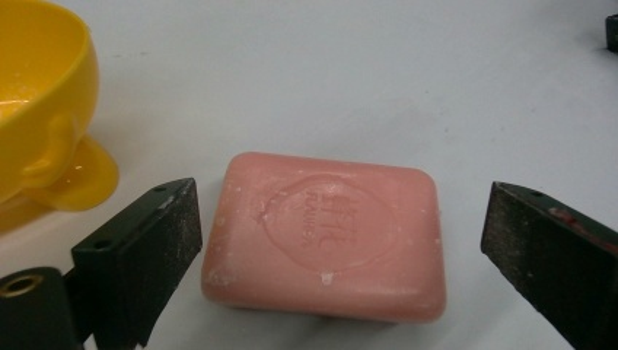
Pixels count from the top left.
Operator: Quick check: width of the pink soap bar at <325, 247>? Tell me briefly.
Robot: I'd put it at 2.0 inches.
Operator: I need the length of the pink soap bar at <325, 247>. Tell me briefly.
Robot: Best guess, 2.8 inches.
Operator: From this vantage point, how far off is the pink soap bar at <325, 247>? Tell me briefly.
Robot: Its depth is about 3.9 inches.
